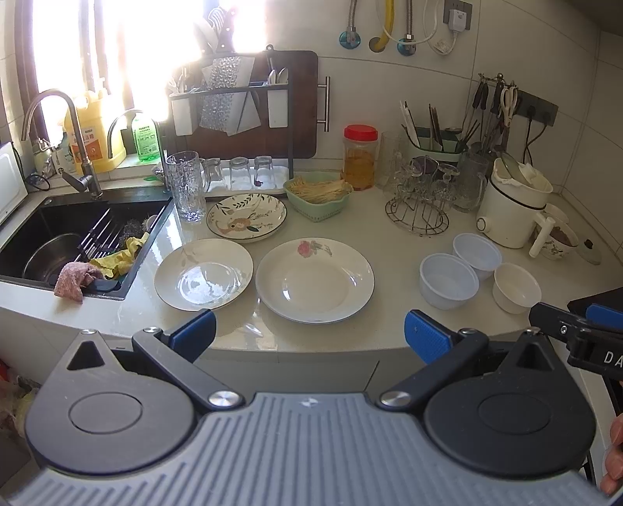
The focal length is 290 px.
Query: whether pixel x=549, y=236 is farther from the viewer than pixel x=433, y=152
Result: Nope.
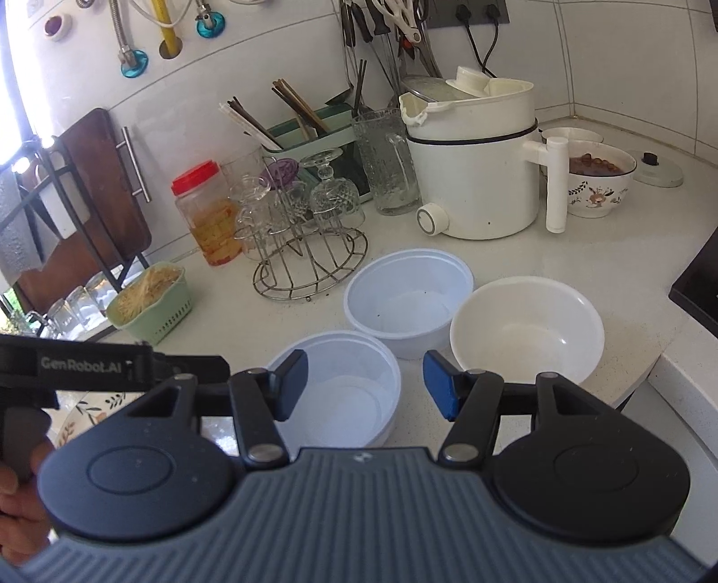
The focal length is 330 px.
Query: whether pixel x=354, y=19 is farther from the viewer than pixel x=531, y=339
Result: Yep.
